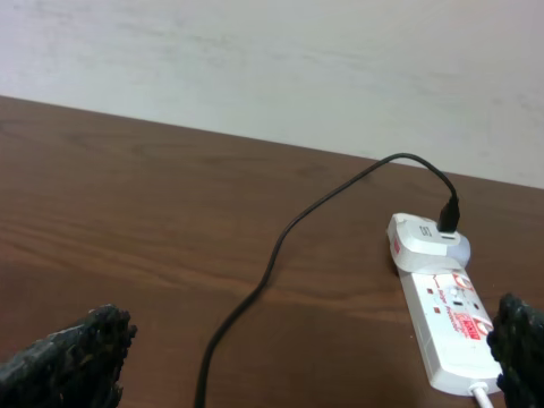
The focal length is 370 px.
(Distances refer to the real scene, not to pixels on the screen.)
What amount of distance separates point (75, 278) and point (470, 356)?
0.32 meters

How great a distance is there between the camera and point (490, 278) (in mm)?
380

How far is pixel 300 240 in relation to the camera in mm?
397

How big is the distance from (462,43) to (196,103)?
0.41 meters

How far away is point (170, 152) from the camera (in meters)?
0.54

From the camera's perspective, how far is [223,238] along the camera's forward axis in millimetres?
386

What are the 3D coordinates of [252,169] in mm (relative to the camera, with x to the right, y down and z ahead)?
(-27, -49, 523)

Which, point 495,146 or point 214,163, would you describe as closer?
point 214,163

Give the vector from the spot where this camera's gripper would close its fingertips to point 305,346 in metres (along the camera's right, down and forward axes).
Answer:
(0.019, 0.076, 0.189)

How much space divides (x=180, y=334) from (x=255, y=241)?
13.1 centimetres

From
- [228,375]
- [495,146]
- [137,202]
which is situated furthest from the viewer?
[495,146]

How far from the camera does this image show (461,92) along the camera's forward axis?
0.54 metres

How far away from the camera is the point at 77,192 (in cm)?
42.7

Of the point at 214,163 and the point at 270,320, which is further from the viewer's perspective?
the point at 214,163

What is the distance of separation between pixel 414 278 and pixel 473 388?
103 millimetres

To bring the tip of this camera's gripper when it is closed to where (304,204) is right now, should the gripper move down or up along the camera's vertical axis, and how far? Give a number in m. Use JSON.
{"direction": "up", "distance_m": 0.034}

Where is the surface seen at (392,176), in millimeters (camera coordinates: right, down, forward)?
(188, -43, 560)

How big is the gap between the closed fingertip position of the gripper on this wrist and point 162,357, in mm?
204

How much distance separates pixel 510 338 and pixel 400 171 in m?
0.53

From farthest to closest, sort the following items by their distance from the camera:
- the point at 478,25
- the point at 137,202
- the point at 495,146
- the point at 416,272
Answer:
the point at 495,146, the point at 478,25, the point at 137,202, the point at 416,272

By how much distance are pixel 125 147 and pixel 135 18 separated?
191mm

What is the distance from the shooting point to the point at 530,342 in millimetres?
77

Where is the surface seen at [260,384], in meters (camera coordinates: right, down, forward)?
(-0.008, 0.124, 0.254)

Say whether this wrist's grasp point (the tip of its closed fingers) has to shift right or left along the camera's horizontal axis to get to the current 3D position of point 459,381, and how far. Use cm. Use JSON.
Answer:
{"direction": "right", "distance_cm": 12.7}

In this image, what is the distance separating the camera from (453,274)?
1.102 ft

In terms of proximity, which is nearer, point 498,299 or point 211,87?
point 498,299

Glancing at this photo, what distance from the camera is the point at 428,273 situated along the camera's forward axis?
1.101 feet
